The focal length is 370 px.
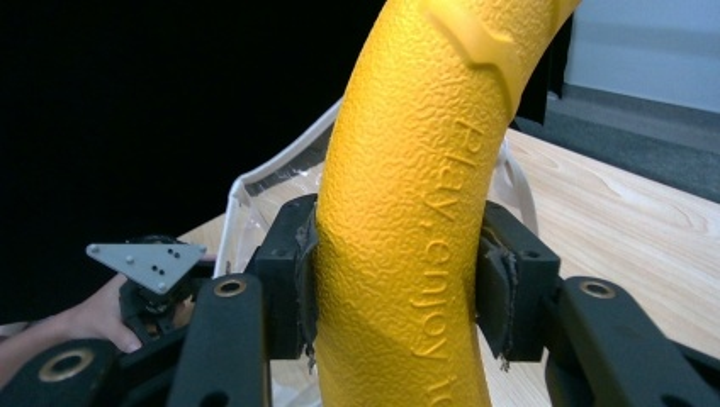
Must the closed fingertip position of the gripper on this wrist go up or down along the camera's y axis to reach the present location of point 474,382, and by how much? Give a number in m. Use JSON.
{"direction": "down", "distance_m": 0.034}

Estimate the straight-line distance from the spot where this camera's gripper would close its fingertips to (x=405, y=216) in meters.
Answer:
0.038

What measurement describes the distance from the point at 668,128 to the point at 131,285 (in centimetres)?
180.7

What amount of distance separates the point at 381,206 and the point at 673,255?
40.3cm

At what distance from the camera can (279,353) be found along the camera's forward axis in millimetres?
76

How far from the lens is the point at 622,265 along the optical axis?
353 mm

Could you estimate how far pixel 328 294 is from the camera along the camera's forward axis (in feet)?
0.268

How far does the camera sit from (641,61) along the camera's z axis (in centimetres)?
145.1

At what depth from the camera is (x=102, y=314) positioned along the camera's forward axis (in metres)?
0.346

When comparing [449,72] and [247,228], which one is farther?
[247,228]

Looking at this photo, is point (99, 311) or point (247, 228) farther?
point (99, 311)

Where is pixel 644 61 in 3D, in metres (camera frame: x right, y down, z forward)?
(1.122, -0.557, 1.441)

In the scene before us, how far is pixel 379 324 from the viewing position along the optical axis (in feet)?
0.254

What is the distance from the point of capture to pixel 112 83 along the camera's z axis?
97.2 centimetres

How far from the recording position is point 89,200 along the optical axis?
42.58 inches

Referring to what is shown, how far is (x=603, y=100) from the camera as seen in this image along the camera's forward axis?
162.8 centimetres

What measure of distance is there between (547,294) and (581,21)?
1884 millimetres

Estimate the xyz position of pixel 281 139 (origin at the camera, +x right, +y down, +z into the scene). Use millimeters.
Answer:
(-270, -218, 1274)

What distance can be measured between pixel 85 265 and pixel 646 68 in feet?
7.069

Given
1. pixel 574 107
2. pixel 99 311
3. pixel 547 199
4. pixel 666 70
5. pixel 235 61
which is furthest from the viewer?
pixel 574 107

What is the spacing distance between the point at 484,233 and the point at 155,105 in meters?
1.172

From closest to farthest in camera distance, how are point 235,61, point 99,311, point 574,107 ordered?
1. point 99,311
2. point 235,61
3. point 574,107

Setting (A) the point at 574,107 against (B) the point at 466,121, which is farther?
(A) the point at 574,107

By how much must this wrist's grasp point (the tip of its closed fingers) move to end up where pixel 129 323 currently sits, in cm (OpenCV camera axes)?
(-21.6, 10.2, 21.9)

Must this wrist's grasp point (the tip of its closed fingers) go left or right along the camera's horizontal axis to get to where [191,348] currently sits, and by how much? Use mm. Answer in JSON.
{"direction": "left", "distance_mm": 34}

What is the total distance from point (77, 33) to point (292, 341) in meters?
1.143

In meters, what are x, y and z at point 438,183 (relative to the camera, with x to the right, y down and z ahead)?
(0.016, -0.004, 0.074)
